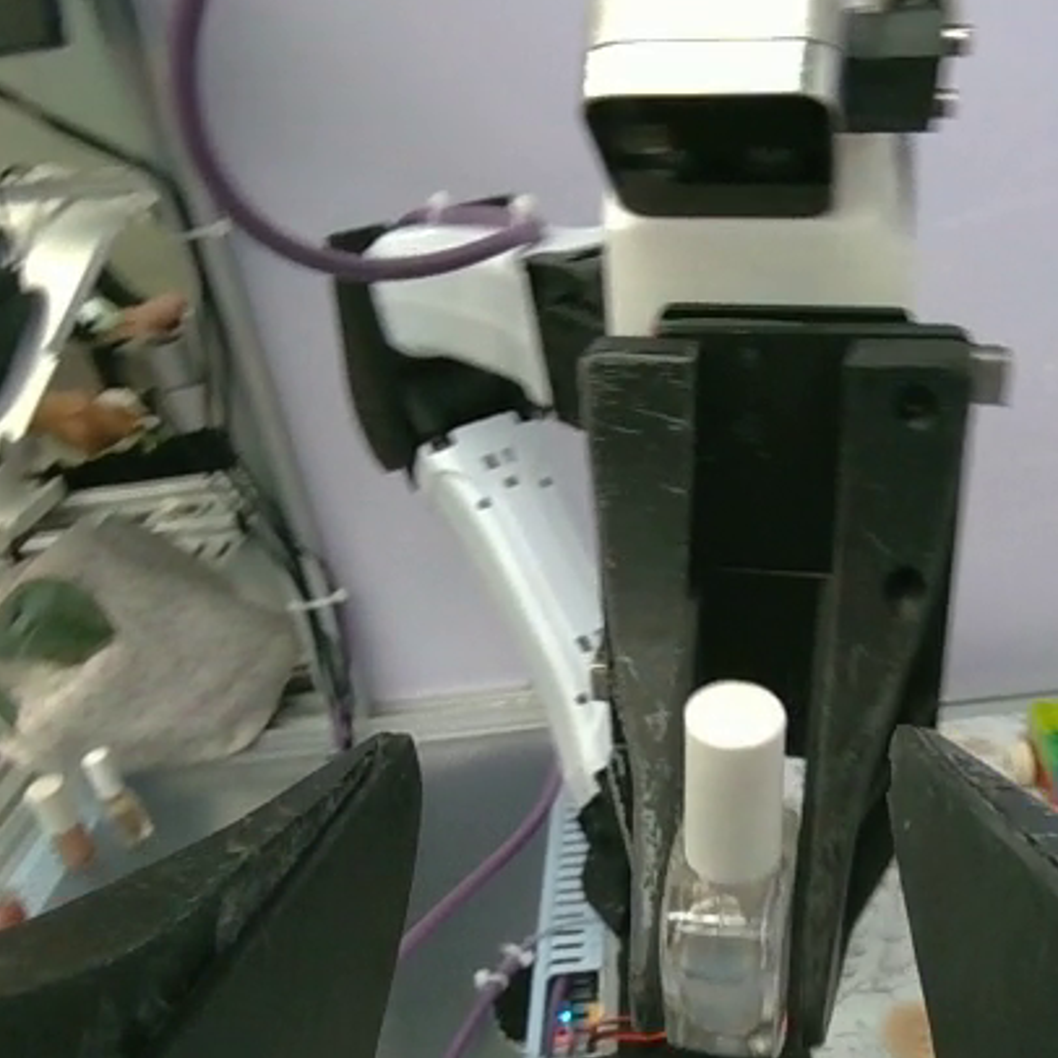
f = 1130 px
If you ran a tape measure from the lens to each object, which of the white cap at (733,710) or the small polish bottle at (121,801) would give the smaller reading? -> The white cap
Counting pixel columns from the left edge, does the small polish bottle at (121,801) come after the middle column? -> No
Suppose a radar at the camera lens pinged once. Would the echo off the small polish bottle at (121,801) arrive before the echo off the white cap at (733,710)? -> No
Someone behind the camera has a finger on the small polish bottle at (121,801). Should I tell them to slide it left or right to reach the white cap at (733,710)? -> Right
